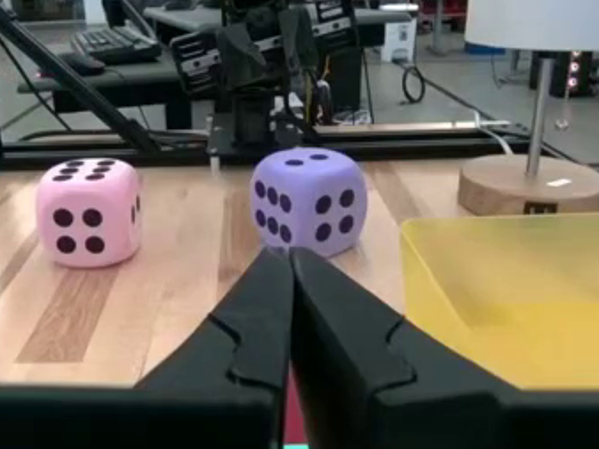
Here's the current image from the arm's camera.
Query: Which side should I shove the yellow tray at (583,302) from, left or right, so it slides out of the frame across the more distant side edge?
Result: right
Query: Judging by the camera image, is 'the gripper is not to the right of the purple die at (309,187)' true or false?
Result: true
Query: Suppose the picture is rotated 270 degrees clockwise. Is the yellow tray at (583,302) then in the bottom or top half?
Result: top
